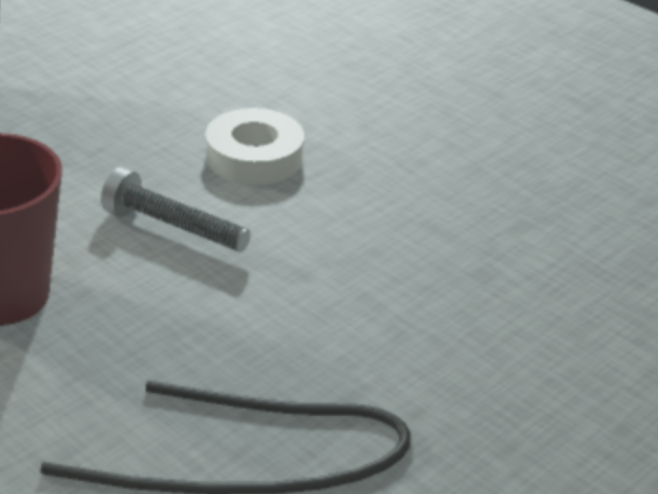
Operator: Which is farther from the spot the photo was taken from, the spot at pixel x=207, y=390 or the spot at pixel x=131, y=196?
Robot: The spot at pixel x=131, y=196 is the farther one.
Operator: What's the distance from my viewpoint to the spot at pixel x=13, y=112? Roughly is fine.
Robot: Close to 0.98m.
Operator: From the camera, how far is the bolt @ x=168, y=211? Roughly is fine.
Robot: Estimated at 0.86m.
